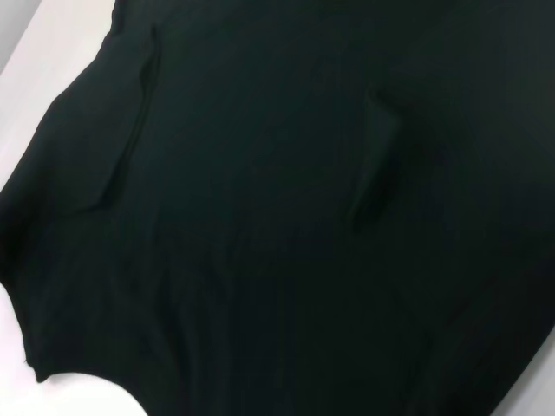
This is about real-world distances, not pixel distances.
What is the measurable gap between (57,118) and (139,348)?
11.54 inches

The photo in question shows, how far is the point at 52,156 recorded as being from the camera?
50.5 cm

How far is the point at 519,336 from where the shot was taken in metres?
0.213

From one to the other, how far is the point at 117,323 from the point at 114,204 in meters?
0.105

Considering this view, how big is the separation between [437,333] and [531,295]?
4.1cm

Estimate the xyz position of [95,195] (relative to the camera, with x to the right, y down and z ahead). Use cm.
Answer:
(-15.6, -1.2, 44.2)

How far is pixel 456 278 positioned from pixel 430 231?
26 mm

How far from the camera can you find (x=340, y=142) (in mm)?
301

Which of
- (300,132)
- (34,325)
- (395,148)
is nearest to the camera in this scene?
(395,148)

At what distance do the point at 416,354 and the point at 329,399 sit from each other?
4.7cm

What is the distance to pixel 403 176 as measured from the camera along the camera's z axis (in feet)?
0.871

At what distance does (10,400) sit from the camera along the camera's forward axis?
1.311ft

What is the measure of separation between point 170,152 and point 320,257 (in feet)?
0.582

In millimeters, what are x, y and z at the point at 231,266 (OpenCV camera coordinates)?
(-30, 34, 314)

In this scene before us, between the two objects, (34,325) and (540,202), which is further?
(34,325)

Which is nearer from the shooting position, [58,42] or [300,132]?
[300,132]

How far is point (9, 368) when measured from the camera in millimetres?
419

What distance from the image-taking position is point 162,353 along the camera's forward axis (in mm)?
319

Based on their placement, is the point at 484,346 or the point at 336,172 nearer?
the point at 484,346

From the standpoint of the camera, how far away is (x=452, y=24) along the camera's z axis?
282 mm

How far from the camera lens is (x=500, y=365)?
21.3 centimetres

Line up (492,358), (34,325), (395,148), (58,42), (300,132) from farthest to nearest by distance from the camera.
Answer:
(58,42)
(34,325)
(300,132)
(395,148)
(492,358)

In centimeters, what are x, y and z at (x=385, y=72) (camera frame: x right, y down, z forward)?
(5.8, -7.8, 29.8)
